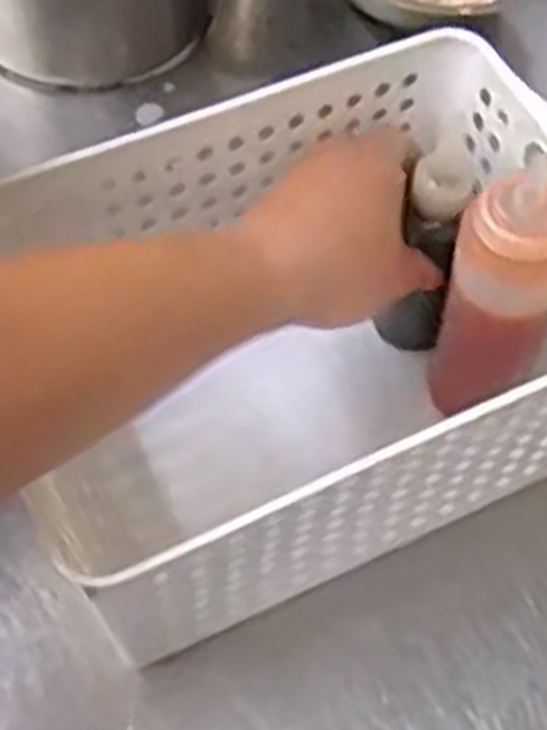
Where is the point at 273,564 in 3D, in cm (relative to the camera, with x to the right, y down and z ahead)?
(0.0, 8.0, 47.1)

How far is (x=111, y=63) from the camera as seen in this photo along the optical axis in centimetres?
70.2

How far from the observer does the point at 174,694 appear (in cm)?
50.6

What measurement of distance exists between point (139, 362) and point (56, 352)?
0.034 metres

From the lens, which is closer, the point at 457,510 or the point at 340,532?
the point at 340,532

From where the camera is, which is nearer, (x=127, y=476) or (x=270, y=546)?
(x=270, y=546)

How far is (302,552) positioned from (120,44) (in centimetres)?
36.0

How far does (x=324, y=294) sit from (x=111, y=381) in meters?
0.094

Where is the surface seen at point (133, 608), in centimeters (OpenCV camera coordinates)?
(-5.1, 8.8, 42.6)

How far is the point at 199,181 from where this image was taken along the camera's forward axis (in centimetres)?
51.4

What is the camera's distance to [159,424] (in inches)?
21.95

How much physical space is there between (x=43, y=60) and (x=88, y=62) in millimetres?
28

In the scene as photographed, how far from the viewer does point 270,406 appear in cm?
57.4

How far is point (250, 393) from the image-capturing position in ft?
1.872

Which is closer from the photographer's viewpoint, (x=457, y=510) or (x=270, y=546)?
(x=270, y=546)

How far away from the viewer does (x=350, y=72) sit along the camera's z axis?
1.666 ft

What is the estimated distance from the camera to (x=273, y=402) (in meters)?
0.575

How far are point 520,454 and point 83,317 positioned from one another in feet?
0.761

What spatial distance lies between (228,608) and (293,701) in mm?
53

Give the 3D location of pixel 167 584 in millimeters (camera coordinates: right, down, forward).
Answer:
(-38, 78, 418)

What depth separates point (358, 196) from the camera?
46.0 cm
